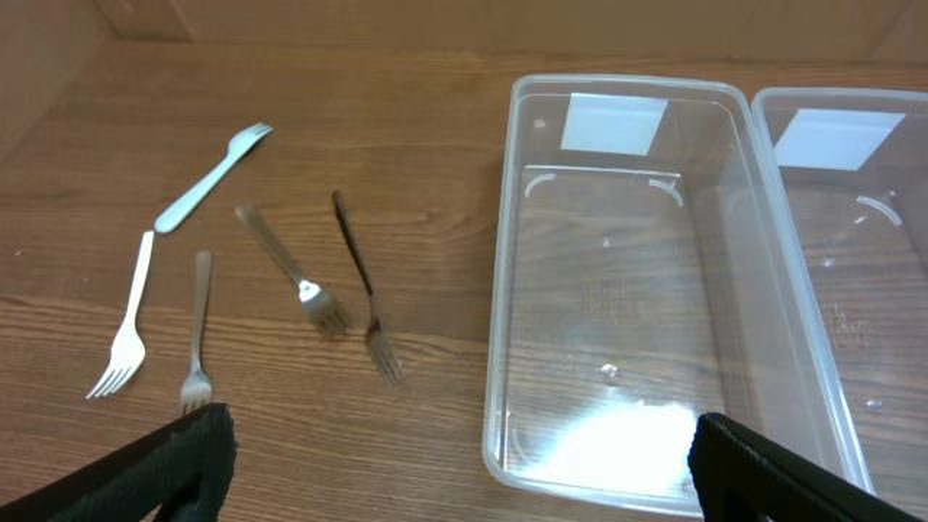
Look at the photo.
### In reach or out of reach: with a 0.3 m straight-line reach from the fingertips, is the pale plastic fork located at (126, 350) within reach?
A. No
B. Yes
A.

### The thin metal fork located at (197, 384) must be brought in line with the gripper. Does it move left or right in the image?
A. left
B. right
B.

